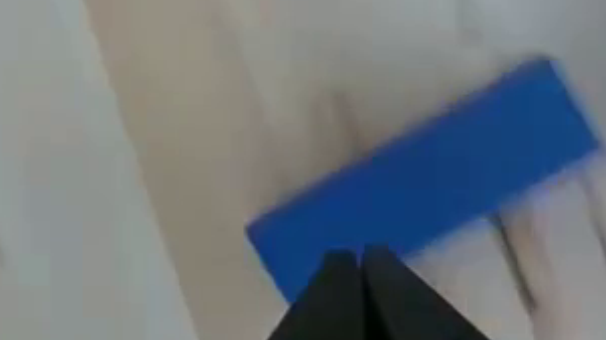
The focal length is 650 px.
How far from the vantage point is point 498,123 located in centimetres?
14.1

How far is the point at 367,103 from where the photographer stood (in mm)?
154

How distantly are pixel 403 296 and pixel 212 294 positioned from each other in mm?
86

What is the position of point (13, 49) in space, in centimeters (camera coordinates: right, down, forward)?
(-7.4, -3.1, 16.2)

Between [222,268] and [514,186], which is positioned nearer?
[514,186]

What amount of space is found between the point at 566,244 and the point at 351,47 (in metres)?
0.068

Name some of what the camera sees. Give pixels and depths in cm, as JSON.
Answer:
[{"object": "dark blue bar", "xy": [423, 178], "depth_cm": 14.1}]

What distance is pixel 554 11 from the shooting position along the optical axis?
5.82 inches

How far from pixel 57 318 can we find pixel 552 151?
0.128m

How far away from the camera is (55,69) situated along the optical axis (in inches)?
6.37

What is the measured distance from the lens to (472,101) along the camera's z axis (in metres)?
0.147

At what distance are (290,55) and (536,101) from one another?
0.185 ft

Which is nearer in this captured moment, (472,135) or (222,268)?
(472,135)

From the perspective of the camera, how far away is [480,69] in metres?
0.151

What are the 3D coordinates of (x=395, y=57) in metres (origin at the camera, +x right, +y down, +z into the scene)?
(0.021, -0.026, 0.152)

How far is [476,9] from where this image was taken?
150 millimetres

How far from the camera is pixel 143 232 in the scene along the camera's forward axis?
0.535 feet
